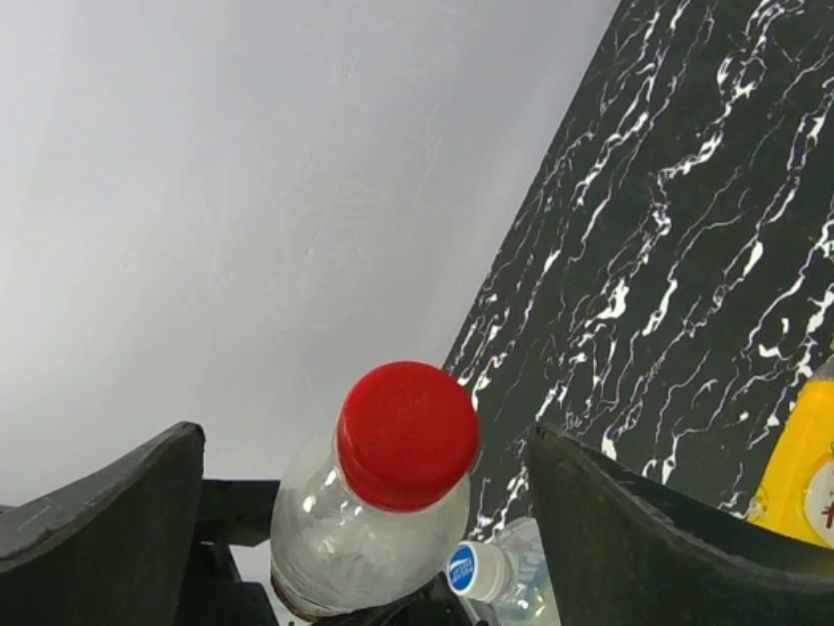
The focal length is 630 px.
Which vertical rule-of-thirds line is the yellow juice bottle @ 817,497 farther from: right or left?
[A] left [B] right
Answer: [A]
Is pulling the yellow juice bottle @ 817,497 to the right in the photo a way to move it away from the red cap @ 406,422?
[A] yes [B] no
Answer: [A]
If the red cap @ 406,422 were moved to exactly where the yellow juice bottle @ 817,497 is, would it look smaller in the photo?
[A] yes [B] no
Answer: [A]
